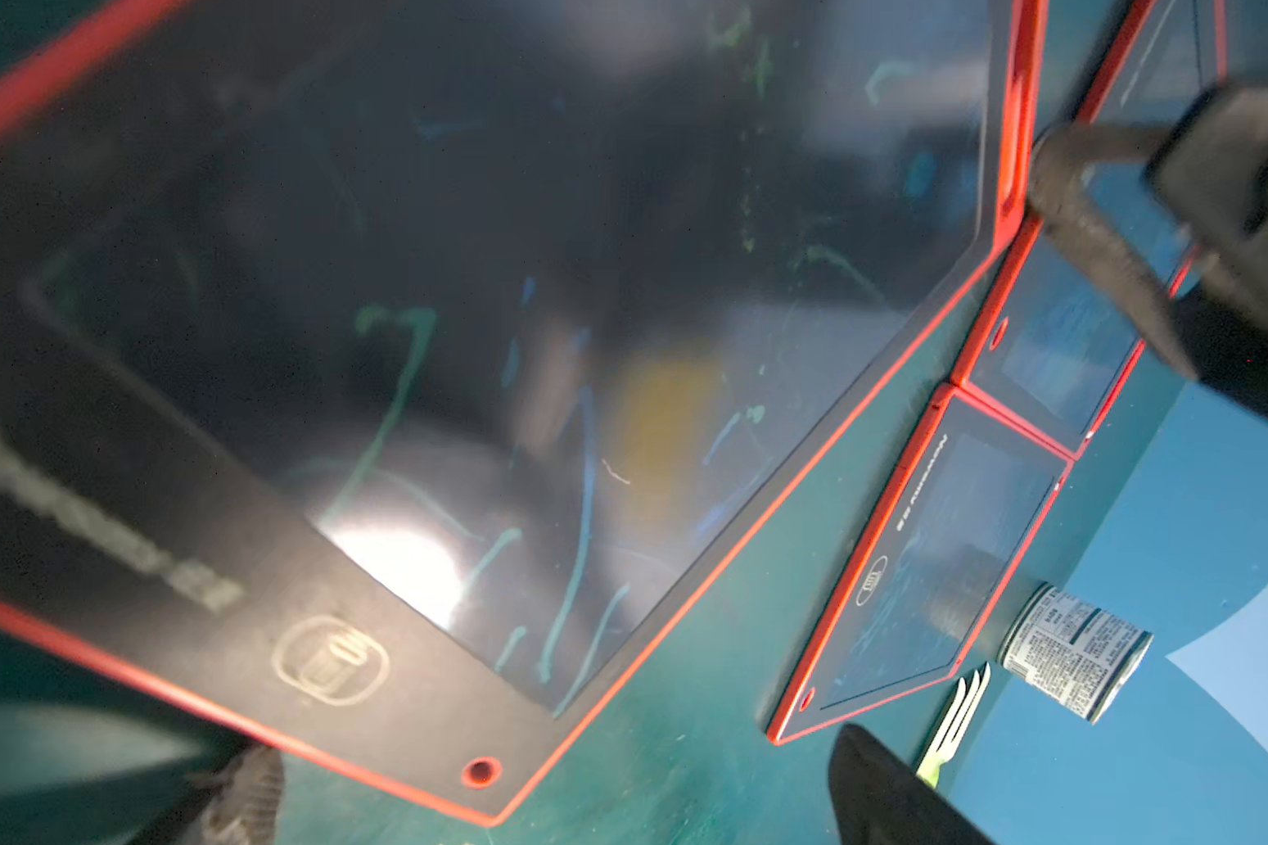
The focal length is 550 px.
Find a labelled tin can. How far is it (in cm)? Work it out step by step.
Location: (1076, 651)
Edge pixels: (1044, 692), (1099, 608)
Span in pixels = √((1099 - 1044)² + (692 - 608)²) = 100 px
Physical span ≈ 6.7 cm
Depth = focal length · physical span / span in pixels = 550 · 6.7 / 100 = 36.9 cm
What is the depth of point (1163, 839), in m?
0.442
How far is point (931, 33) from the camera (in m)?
0.115
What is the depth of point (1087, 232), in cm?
15.3
